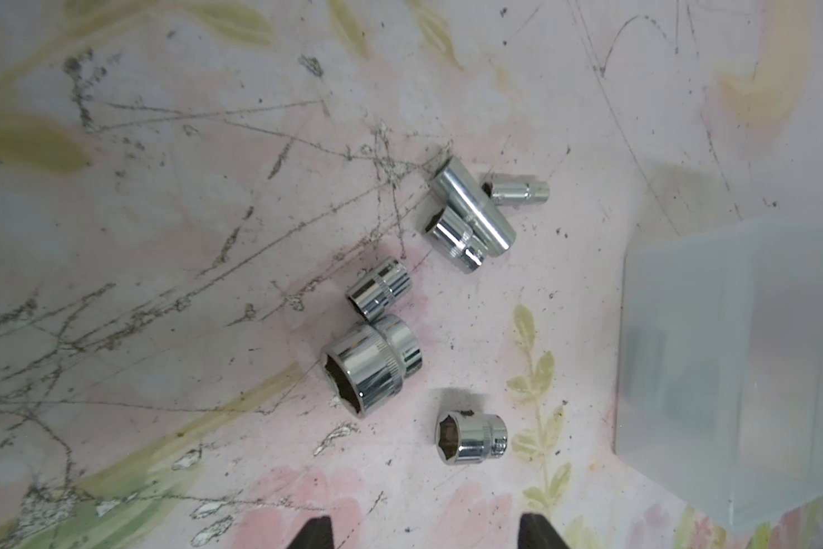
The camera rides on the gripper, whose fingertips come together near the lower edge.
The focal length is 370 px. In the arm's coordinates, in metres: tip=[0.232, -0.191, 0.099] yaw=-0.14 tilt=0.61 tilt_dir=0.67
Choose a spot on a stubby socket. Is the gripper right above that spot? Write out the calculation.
Stubby socket: pixel (452, 235)
Spot straight below the gripper: (345, 437)
Gap right in the image: about 0.044 m
Gap up in the image: about 0.086 m
Image right, in the arm's axes = (cos(yaw), sin(yaw)) = (cos(-0.14), sin(-0.14)) = (0.990, -0.140)
Image up, in the arm's axes = (-sin(yaw), cos(yaw)) = (0.140, 0.990)
Move = gap right * image right + gap up * image up = 0.044 * (0.990, -0.140) + 0.086 * (0.140, 0.990) = (0.056, 0.079) m
Goal = tip + move = (0.232, -0.191) + (0.056, 0.079) = (0.288, -0.112) m
Distance to move = sqrt(0.056^2 + 0.079^2) = 0.097 m
Lined up (within 0.02 m)? 0.097 >= 0.02, so no
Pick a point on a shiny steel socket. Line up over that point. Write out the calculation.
Shiny steel socket: pixel (471, 437)
Spot straight below the gripper: (345, 437)
Gap right in the image: about 0.053 m
Gap up in the image: about -0.001 m
Image right, in the arm's axes = (cos(yaw), sin(yaw)) = (cos(-0.14), sin(-0.14)) = (0.990, -0.140)
Image up, in the arm's axes = (-sin(yaw), cos(yaw)) = (0.140, 0.990)
Move = gap right * image right + gap up * image up = 0.053 * (0.990, -0.140) + (-0.001) * (0.140, 0.990) = (0.052, -0.008) m
Goal = tip + move = (0.232, -0.191) + (0.052, -0.008) = (0.284, -0.199) m
Distance to move = sqrt(0.052^2 + (-0.008)^2) = 0.053 m
Lined up before moving (within 0.02 m)? 0.053 >= 0.02, so no
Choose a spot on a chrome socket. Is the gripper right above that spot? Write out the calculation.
Chrome socket: pixel (382, 286)
Spot straight below the gripper: (345, 437)
Gap right in the image: about 0.012 m
Gap up in the image: about 0.064 m
Image right, in the arm's axes = (cos(yaw), sin(yaw)) = (cos(-0.14), sin(-0.14)) = (0.990, -0.140)
Image up, in the arm's axes = (-sin(yaw), cos(yaw)) = (0.140, 0.990)
Move = gap right * image right + gap up * image up = 0.012 * (0.990, -0.140) + 0.064 * (0.140, 0.990) = (0.021, 0.062) m
Goal = tip + move = (0.232, -0.191) + (0.021, 0.062) = (0.253, -0.129) m
Distance to move = sqrt(0.021^2 + 0.062^2) = 0.065 m
Lined up (within 0.02 m)? 0.065 >= 0.02, so no
